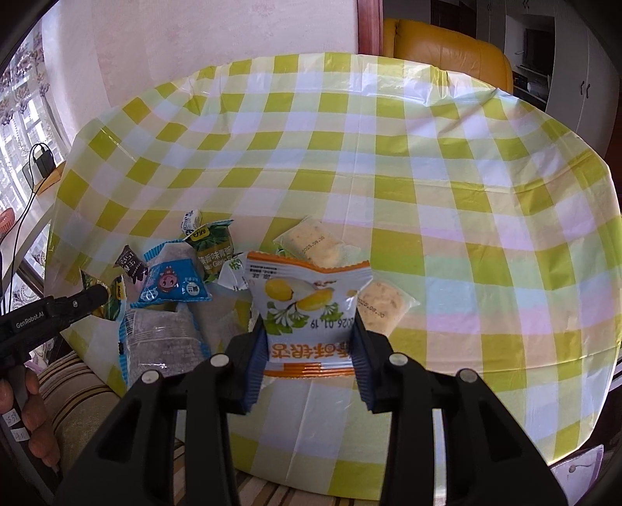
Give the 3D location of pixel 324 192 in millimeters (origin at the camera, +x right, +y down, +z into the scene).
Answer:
(18, -83, 301)

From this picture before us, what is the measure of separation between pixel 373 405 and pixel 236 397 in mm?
43

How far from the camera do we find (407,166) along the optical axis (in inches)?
12.68

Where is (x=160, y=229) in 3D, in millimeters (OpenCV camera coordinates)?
(-205, -36, 282)

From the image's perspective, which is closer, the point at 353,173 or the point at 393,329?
the point at 393,329

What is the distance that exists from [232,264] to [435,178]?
293 millimetres

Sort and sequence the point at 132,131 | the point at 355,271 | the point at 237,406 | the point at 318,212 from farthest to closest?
the point at 132,131 → the point at 318,212 → the point at 355,271 → the point at 237,406

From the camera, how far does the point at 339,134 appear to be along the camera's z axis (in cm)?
37.9

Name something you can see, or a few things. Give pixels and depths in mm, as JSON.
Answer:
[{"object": "orange-trimmed sachet", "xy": [307, 304], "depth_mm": 101}]

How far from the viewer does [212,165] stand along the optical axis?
1.227 feet

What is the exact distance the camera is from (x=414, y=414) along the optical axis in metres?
0.051

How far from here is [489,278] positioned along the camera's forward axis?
7.84 inches

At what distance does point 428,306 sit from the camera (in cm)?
19.1

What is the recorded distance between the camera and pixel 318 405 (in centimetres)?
14.8

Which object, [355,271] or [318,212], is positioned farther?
[318,212]

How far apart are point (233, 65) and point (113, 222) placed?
432mm

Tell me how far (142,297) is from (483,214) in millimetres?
394

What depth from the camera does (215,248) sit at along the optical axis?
212 millimetres
